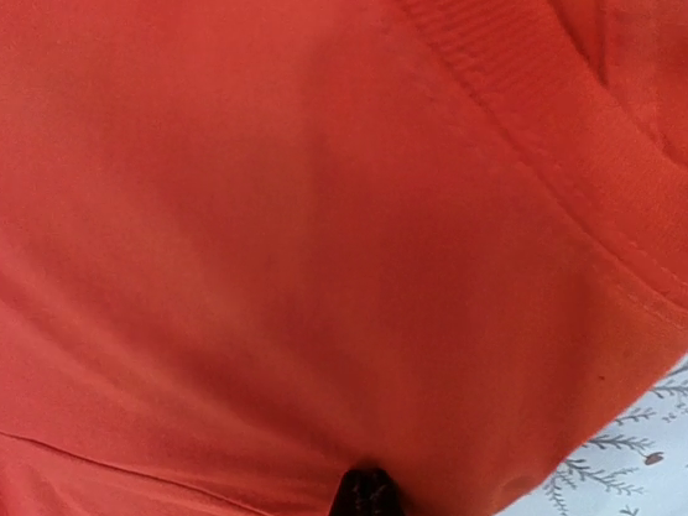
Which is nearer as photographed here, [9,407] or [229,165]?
[229,165]

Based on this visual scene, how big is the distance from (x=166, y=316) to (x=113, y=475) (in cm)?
6.5

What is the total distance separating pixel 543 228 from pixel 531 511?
88mm

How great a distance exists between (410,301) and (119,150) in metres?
0.06

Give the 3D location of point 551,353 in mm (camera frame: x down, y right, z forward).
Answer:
(17, 37, 68)

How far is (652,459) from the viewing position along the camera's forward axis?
0.09 metres

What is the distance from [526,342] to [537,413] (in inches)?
0.75

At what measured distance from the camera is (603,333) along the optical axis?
0.06 metres

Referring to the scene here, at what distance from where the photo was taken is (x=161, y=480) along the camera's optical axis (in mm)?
95

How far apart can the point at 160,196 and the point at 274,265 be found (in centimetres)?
2.3

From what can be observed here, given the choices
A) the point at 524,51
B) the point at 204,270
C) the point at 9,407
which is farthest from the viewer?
the point at 9,407

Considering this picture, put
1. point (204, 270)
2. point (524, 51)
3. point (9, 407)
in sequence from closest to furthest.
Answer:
point (524, 51), point (204, 270), point (9, 407)

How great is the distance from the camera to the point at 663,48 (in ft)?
0.15

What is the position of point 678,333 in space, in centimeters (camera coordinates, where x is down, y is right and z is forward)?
(1.4, 6.2, 6.0)

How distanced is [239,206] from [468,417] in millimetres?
57

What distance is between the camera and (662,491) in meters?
0.09

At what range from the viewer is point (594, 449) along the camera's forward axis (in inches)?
3.35

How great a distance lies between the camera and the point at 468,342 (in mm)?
69

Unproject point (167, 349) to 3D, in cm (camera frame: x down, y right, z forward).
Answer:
(1.8, -3.6, 7.9)

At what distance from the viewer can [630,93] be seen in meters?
0.05

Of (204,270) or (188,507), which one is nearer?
(204,270)

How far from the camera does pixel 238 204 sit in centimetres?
6.5
